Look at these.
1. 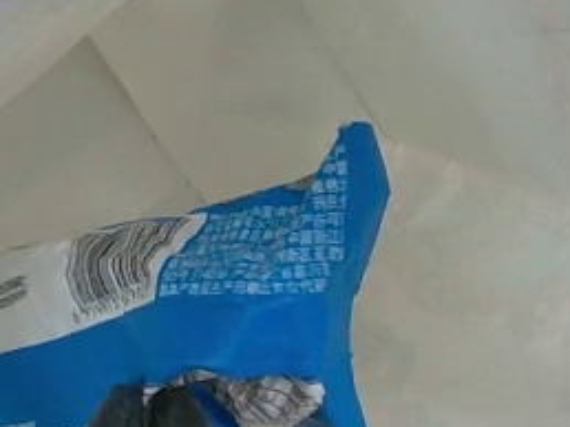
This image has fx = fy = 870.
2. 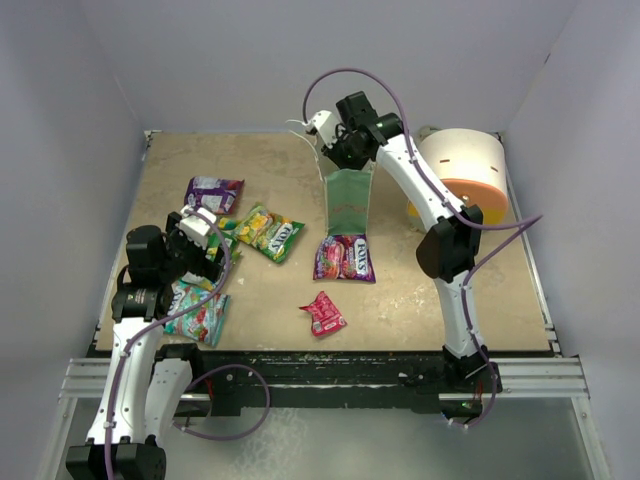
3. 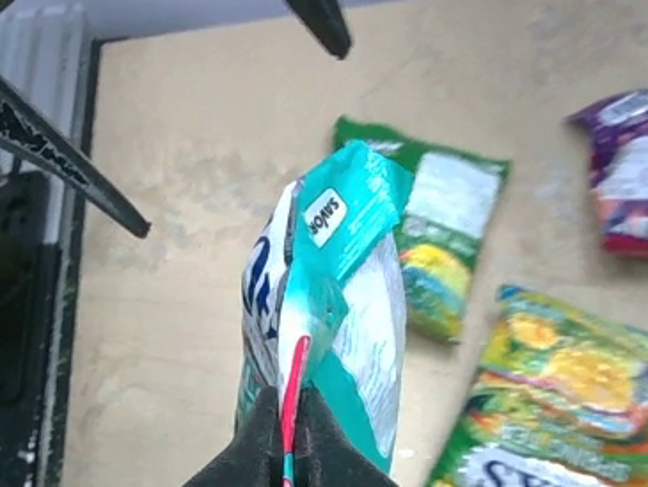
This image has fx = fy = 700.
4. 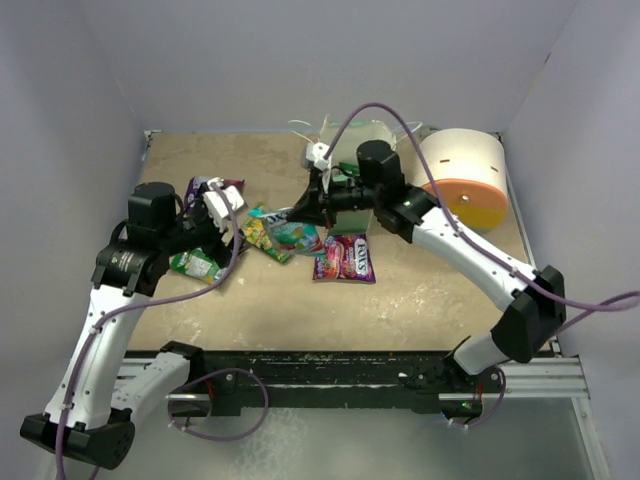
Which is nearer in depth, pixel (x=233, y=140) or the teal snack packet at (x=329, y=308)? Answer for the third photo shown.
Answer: the teal snack packet at (x=329, y=308)
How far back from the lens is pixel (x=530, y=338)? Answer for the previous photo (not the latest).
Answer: 0.427 metres
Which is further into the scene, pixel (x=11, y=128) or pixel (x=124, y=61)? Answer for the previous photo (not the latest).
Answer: pixel (x=124, y=61)
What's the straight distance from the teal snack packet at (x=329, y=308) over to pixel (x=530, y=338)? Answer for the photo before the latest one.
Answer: 0.305 metres
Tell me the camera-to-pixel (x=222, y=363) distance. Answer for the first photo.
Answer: 0.137 metres
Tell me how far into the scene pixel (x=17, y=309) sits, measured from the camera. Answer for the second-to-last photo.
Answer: 0.497 metres
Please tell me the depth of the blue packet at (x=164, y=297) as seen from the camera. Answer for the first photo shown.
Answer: 0.143 metres
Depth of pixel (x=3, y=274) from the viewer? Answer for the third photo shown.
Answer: 0.488 metres
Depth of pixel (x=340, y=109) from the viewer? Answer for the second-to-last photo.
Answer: 0.587 metres
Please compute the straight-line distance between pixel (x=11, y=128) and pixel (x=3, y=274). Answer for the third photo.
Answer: 0.352 metres
